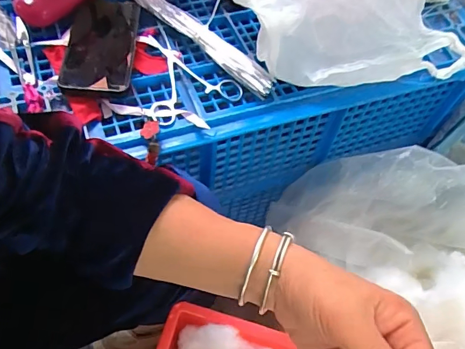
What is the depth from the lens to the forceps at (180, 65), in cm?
52.2
